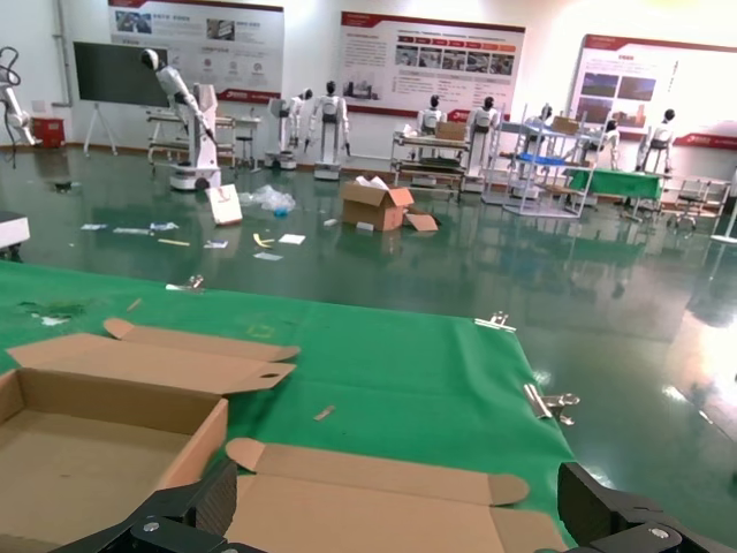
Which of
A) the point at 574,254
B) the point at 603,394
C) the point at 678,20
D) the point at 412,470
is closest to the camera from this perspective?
the point at 412,470

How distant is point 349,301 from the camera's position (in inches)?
115.24

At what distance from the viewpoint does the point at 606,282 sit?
3815 mm

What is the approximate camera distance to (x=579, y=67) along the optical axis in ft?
19.630

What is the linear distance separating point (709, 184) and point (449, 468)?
7363 mm

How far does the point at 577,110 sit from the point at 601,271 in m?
3.106

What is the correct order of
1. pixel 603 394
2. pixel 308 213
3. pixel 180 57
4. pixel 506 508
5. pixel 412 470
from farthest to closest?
pixel 180 57 → pixel 308 213 → pixel 603 394 → pixel 412 470 → pixel 506 508

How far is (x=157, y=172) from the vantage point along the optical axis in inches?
249.55

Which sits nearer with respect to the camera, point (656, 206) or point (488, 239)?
point (488, 239)

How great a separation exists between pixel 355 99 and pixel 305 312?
6.278 m

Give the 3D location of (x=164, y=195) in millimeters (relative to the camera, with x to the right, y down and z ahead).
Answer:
(-2374, -967, 5153)

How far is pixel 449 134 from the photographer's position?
646.0 centimetres

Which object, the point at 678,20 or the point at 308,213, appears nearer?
the point at 308,213

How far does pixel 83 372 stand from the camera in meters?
0.499

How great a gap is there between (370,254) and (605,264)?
91.05 inches

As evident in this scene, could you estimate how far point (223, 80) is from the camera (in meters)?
6.555

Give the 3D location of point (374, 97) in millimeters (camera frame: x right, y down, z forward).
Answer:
(56, -2625, 6487)

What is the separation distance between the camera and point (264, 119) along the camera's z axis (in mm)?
6648

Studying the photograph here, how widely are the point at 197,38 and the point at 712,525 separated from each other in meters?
7.440

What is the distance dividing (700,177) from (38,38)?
30.778 ft

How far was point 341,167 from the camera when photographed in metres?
6.724

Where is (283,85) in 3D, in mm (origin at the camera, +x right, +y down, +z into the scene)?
(-1268, -2820, 6541)

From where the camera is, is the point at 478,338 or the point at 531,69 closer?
the point at 478,338
